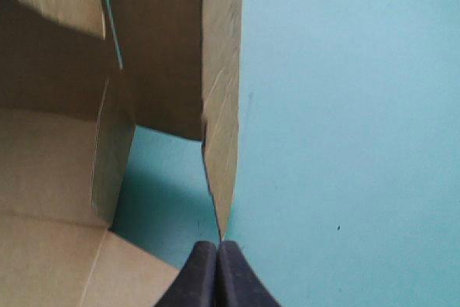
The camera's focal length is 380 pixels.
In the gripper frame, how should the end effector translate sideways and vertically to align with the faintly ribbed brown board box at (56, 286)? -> 131mm to the left, 133mm down.
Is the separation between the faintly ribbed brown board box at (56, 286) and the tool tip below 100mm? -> No.
